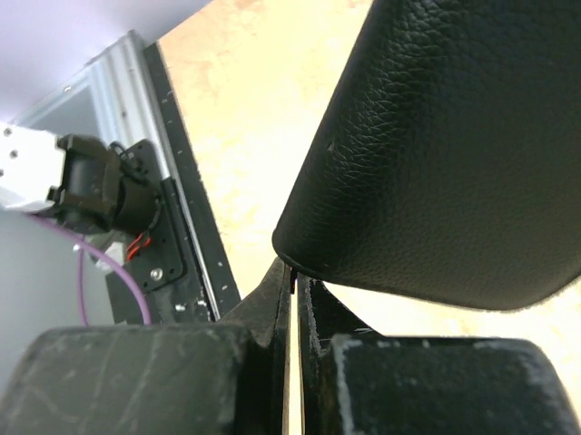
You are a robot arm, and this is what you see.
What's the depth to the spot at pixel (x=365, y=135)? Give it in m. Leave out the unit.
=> 0.084
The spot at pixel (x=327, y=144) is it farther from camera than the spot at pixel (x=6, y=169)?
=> Nope
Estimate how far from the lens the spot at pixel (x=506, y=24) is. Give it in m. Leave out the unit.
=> 0.072
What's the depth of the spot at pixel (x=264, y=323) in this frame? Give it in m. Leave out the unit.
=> 0.080
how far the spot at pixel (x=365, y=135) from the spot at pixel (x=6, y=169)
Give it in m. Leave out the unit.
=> 0.307
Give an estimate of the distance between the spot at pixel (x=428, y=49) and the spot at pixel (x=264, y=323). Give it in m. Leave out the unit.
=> 0.068
